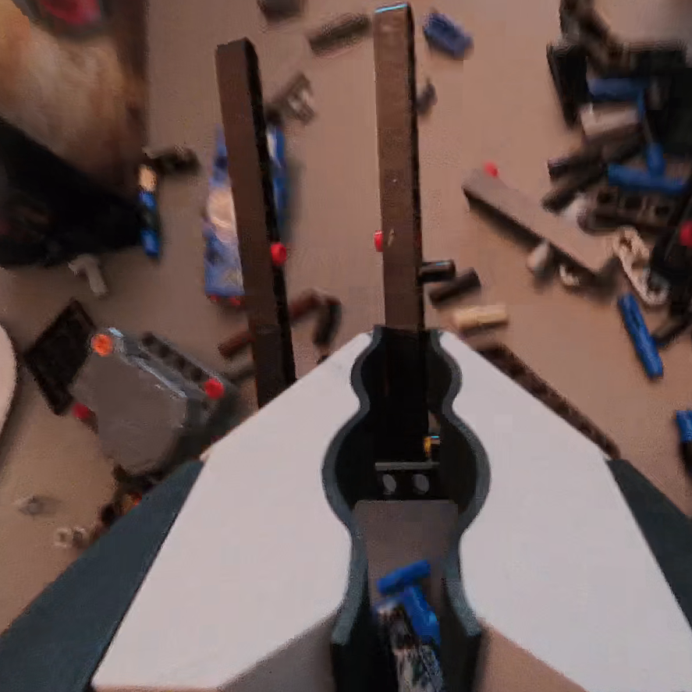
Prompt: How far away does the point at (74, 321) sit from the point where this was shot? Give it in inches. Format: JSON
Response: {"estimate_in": 9.9}

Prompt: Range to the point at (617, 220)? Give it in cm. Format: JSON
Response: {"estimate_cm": 17.6}

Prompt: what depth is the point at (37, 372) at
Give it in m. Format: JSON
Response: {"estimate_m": 0.254}

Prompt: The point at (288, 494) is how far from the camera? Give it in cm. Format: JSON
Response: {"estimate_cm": 8.8}

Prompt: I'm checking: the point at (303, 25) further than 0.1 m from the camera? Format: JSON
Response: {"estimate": true}

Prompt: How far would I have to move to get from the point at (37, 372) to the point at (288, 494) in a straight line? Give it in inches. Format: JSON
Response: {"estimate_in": 7.8}

